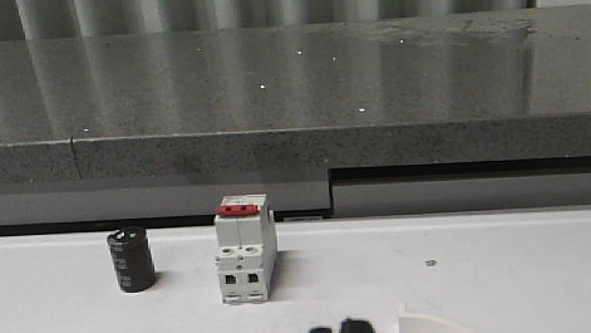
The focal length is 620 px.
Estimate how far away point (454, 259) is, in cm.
51.6
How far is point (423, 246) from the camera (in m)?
0.539
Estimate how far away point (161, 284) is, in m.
0.513
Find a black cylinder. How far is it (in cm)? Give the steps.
Location: (128, 243)
Endpoints: (125, 229), (140, 290)
Size in pixels = √((140 - 125)² + (290 - 229)²) = 63 px
True size ≈ 5.2 cm
Distance = focal length × true size / size in pixels = 620 × 5.2 / 63 = 51.2 cm
